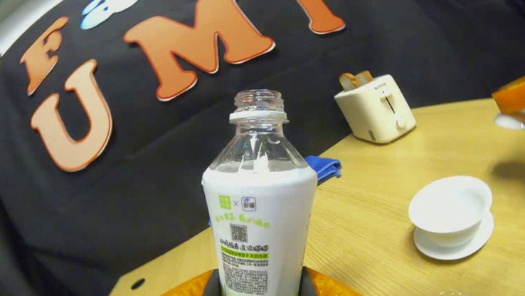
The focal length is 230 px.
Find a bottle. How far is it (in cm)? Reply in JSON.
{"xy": [260, 228], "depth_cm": 10.0}
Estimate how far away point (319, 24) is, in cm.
50.4
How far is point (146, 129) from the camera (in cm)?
54.1
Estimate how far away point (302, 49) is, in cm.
53.6
